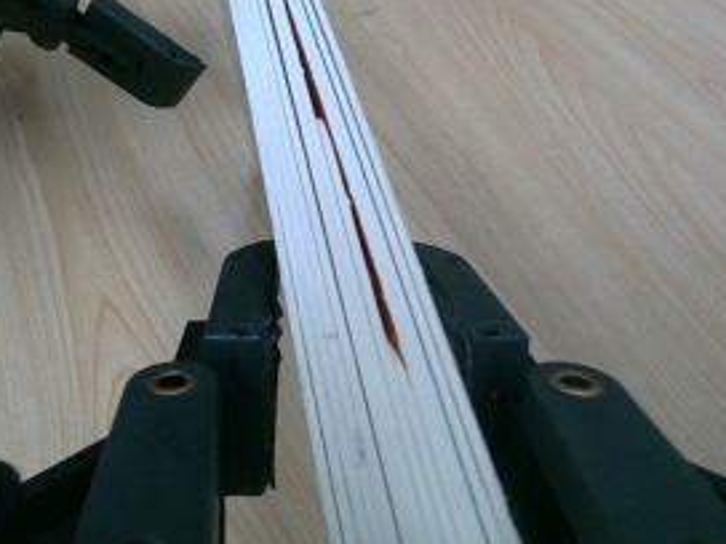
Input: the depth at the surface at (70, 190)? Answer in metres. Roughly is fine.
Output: 0.23
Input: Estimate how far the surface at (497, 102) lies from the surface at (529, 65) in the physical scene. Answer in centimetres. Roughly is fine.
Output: 3
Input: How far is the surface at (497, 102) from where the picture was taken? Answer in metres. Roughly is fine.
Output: 0.27
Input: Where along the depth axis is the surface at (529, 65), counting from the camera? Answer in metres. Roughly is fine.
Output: 0.28
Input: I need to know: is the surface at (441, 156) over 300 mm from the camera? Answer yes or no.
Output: no
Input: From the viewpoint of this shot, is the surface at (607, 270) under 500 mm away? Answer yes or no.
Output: yes
